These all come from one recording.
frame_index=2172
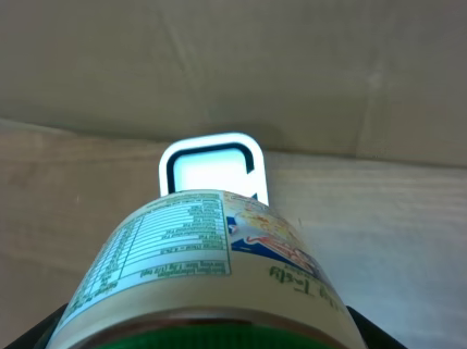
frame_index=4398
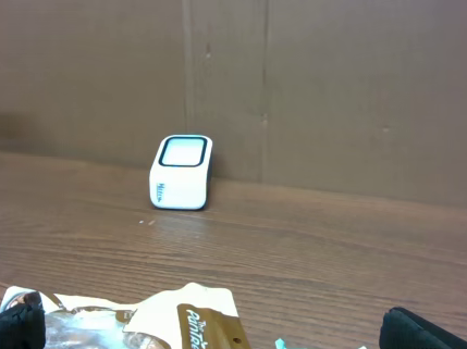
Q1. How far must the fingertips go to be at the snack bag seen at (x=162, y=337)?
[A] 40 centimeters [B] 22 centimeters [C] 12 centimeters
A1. B

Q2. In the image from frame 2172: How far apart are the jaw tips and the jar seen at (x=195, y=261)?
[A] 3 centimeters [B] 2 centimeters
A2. A

